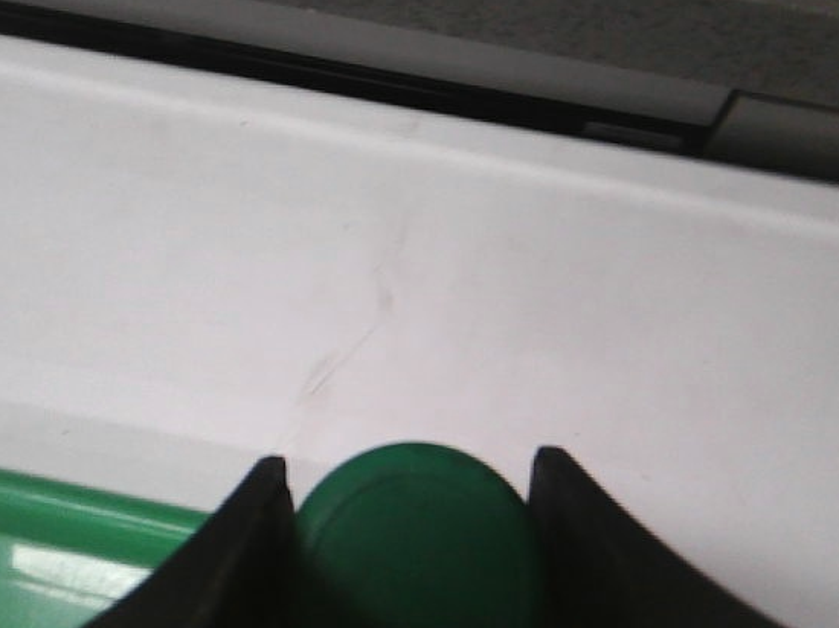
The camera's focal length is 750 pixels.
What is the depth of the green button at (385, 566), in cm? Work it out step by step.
Physical size ≈ 3.1 cm
Opposite edges: (299, 566), (539, 566)
Apparent size = 539 - 299 = 240 px
Depth = focal length × physical size / apparent size = 750 × 3.1 / 240 = 9.7 cm
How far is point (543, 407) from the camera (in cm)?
27.2
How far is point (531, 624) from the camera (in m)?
0.095
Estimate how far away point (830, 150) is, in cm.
29.3
